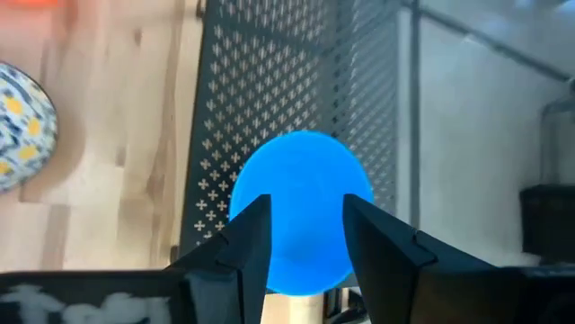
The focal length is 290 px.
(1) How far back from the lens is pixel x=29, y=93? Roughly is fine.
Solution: 259 mm
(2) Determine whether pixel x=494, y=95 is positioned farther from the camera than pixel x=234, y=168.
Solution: yes
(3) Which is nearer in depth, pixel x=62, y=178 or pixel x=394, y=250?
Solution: pixel x=394, y=250
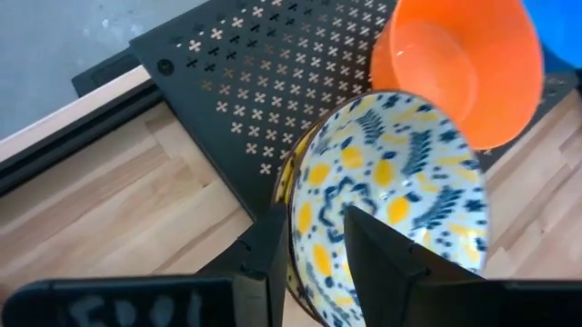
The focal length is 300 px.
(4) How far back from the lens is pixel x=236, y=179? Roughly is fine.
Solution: 185 mm
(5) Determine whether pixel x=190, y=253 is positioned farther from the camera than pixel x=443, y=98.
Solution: yes
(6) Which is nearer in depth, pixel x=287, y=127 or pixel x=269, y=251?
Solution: pixel x=269, y=251
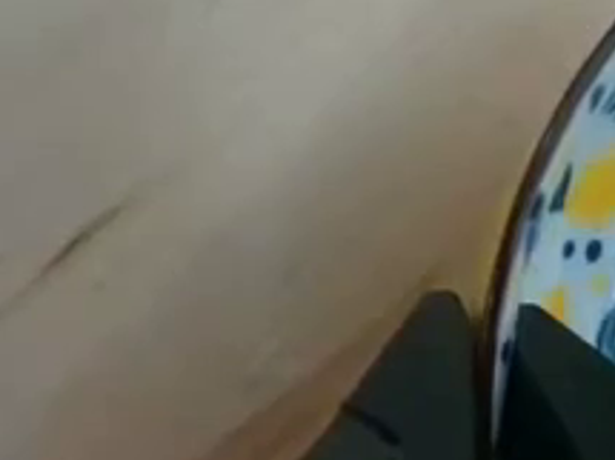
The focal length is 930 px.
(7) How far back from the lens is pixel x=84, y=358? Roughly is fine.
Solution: 137 mm
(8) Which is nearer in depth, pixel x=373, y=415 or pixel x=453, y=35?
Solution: pixel x=373, y=415
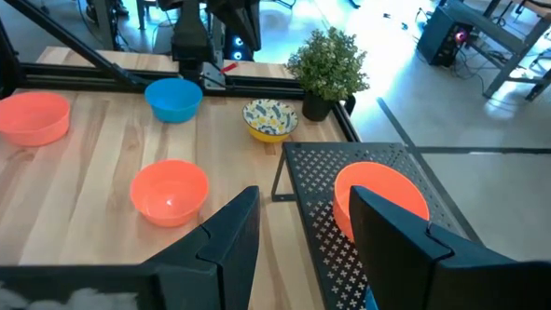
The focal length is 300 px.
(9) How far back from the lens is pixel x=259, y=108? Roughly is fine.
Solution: 693 mm
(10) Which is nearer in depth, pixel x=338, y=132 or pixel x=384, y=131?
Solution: pixel x=338, y=132
